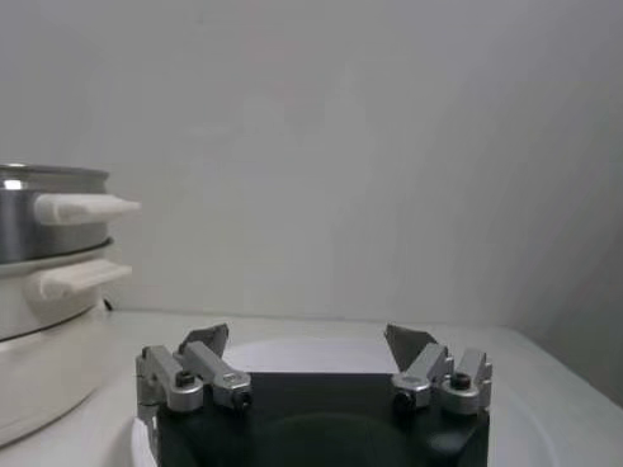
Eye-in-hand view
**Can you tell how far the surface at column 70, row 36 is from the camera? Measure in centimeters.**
About 63.7 cm

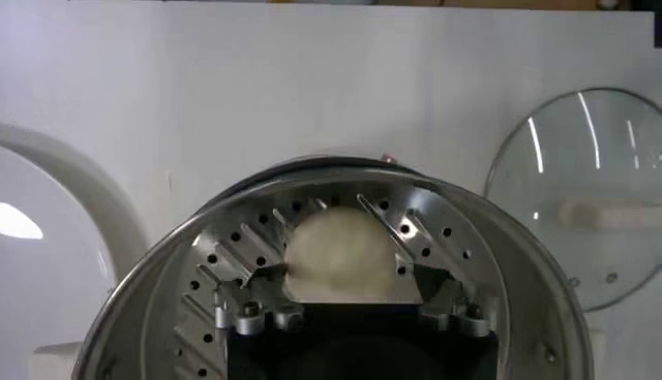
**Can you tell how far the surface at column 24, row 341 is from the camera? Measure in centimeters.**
About 36.3 cm

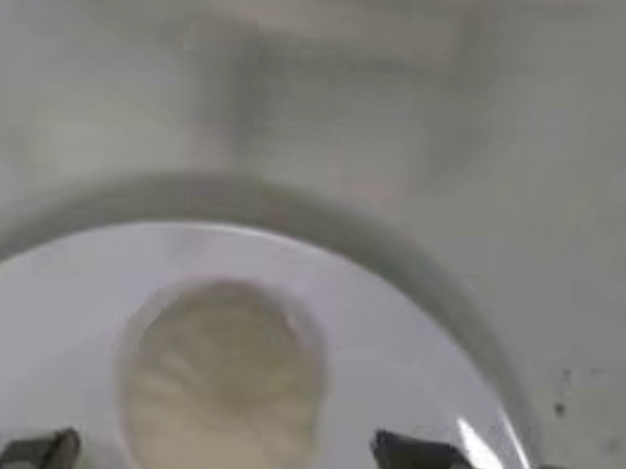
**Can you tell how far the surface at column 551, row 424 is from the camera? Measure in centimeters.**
About 34.8 cm

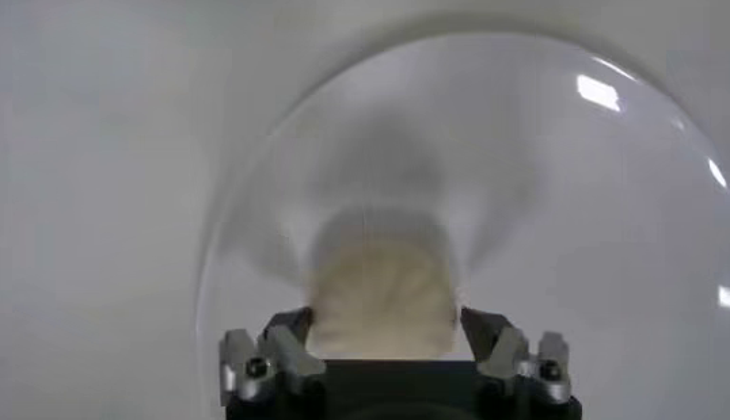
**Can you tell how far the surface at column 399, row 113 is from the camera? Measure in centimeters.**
About 23.8 cm

